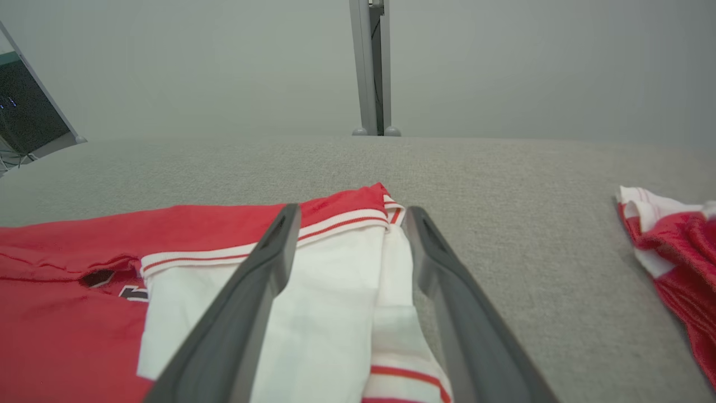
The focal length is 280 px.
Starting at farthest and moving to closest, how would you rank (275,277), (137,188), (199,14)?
(199,14) → (137,188) → (275,277)

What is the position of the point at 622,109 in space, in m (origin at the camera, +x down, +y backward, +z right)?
(-0.172, -0.512, 0.519)

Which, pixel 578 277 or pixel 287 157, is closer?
pixel 578 277

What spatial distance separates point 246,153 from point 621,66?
0.661 meters

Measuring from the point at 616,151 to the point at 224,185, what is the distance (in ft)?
1.359

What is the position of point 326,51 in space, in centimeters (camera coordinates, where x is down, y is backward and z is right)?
(-31.0, -57.5, -6.3)

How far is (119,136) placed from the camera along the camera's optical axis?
0.847 metres

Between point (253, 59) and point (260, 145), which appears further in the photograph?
point (253, 59)

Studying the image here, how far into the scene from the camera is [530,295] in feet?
0.503

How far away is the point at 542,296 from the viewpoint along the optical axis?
15.2cm

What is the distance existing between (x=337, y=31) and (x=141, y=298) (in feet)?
1.837

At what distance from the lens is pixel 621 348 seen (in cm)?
12.7

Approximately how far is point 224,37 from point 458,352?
0.735 metres

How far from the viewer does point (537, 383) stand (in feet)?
0.170

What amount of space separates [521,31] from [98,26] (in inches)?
37.37

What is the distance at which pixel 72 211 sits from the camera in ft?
0.903

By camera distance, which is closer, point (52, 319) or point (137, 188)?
point (52, 319)

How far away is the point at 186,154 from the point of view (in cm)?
37.4

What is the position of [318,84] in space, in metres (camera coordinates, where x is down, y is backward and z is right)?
(-0.257, -0.618, -0.086)

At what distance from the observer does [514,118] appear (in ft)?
1.880

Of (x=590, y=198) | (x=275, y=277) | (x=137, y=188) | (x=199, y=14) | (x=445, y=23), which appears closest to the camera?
(x=275, y=277)

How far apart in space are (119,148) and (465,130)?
2.161 ft

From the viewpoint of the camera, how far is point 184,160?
352 millimetres
